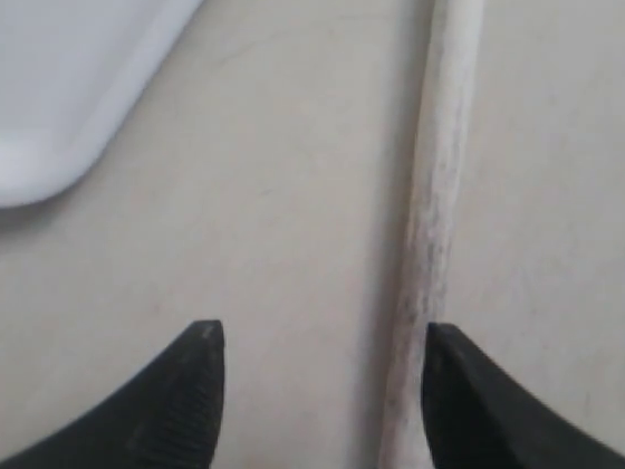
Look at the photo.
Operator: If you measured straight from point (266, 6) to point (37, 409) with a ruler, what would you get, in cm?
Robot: 13.3 cm
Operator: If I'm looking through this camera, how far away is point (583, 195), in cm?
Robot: 16.6 cm
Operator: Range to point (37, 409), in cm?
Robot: 16.3 cm
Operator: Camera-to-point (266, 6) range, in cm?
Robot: 15.5 cm
